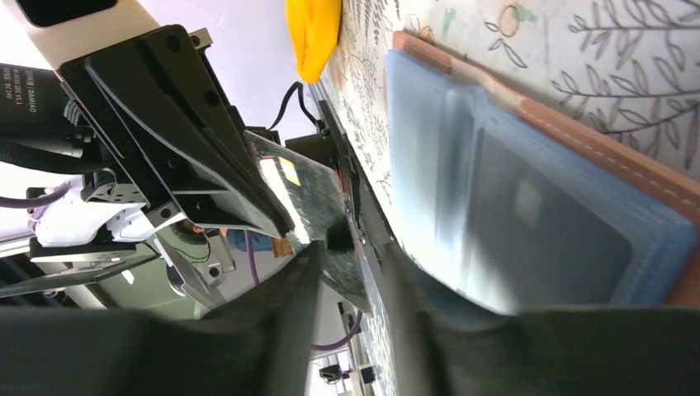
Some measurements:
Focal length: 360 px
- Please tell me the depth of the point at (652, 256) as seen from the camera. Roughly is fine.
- 0.06 meters
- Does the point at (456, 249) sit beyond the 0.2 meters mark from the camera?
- no
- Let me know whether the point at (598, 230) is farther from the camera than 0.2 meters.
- no
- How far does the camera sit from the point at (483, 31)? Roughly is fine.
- 0.11 meters
